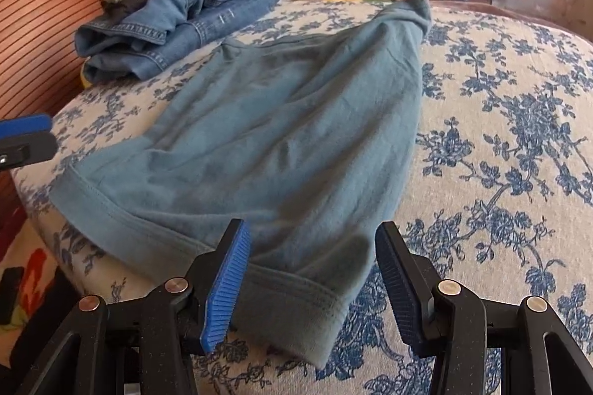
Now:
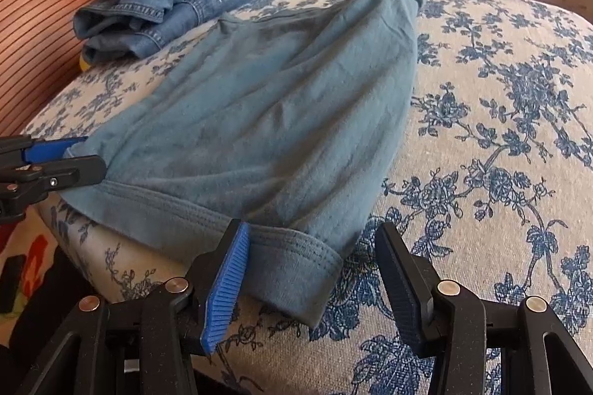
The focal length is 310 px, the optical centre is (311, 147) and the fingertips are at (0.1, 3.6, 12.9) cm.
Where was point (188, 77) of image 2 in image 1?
[191, 106]
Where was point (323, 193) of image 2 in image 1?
[330, 240]
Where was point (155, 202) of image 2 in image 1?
[162, 237]
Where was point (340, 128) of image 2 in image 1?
[347, 171]
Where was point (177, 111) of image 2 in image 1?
[181, 141]
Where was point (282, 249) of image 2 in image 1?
[290, 295]
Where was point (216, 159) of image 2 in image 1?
[222, 197]
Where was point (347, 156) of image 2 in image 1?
[354, 201]
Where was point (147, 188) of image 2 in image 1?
[153, 222]
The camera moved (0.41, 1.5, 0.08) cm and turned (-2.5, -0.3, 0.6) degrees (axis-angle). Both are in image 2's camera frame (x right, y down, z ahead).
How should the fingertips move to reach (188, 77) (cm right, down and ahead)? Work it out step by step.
Same point in image 1: (191, 106)
Lens distortion: too large to triangulate
Depth by eye ~ 23.8 cm
Right of the camera ~ -10.2 cm
Down from the camera ~ -5.8 cm
From the fingertips = (right, down, depth) - fingertips = (-10.2, -5.8, 23.8) - (0.1, 3.6, 12.9) = (-10.3, -9.4, 10.9) cm
Between the fingers? no
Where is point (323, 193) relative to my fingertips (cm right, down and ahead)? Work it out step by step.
Same point in image 1: (330, 240)
Lens distortion: too large to triangulate
Depth by eye ~ 13.3 cm
Right of the camera = (x - centre x) * depth / focal length = (323 - 311) * 13.3 / 310 = 0.5 cm
Down from the camera = (y - centre y) * depth / focal length = (193 - 147) * 13.3 / 310 = 2.0 cm
From the fingertips = (right, down, depth) - fingertips = (0.5, 2.0, 13.3) - (0.1, 3.6, 12.9) = (0.4, -1.6, 0.4) cm
Between the fingers? maybe
